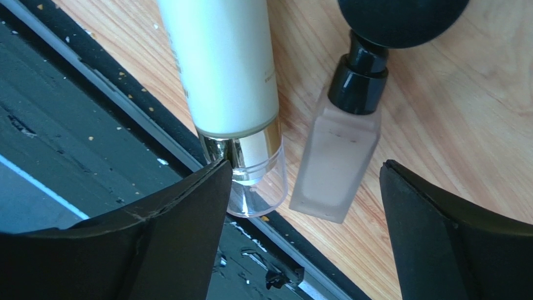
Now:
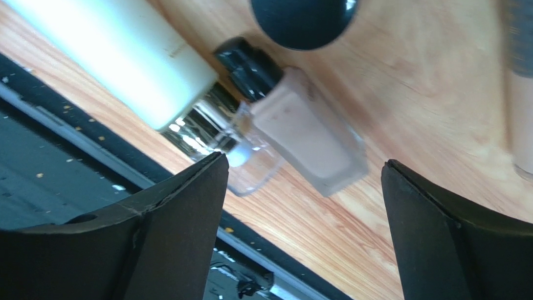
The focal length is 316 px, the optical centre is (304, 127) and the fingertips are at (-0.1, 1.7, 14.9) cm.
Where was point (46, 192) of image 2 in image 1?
[95, 155]
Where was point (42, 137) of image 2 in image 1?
[96, 102]
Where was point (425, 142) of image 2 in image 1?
[503, 165]
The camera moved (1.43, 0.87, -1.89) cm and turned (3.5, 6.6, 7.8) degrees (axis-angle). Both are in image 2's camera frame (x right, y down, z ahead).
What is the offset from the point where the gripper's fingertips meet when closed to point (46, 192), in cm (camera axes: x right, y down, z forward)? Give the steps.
Match in image 1: (95, 155)
Lens distortion: small
Without the rotation = (95, 155) rotated by (-3.5, -6.6, -7.8) degrees = (43, 212)
Shift in y = 212 - 192 = 20 px
Pixels from centre = 212 - 127 = 85 px
Depth = (focal length * move down - pixels from centre * move ahead) / shift = (316 * 0.87 - 85 * (-1.89)) / 20 = (274.92 - (-160.65)) / 20 = 435.57 / 20 = 21.8 cm
Right of the camera: about -18.0 cm
Down from the camera: about 4.5 cm
From the fingertips = (right, down, depth) - fingertips = (-18.0, 4.5, 21.8) - (-0.1, 1.7, 14.9) = (-17.9, 2.8, 6.9) cm
Would closing now pinch that exact spot? no
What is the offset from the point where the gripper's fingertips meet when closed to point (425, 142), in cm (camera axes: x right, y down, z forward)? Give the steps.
Match in image 1: (503, 165)
Lens distortion: small
Without the rotation = (503, 165) rotated by (-3.5, -6.6, -7.8) degrees = (461, 158)
Shift in x = 461 - 425 = 36 px
Pixels from centre = 461 - 304 = 157 px
Depth = (focal length * move right - pixels from centre * move ahead) / shift = (316 * 1.43 - 157 * (-1.89)) / 36 = (451.88 - (-296.73)) / 36 = 748.61 / 36 = 20.8 cm
Right of the camera = (x - centre x) * depth / focal length = (425 - 304) * 20.8 / 316 = 8.0 cm
Down from the camera = (y - centre y) * depth / focal length = (142 - 127) * 20.8 / 316 = 1.0 cm
From the fingertips = (right, down, depth) - fingertips = (8.0, 1.0, 20.8) - (-0.1, 1.7, 14.9) = (8.1, -0.7, 5.9) cm
Would closing now pinch that exact spot? no
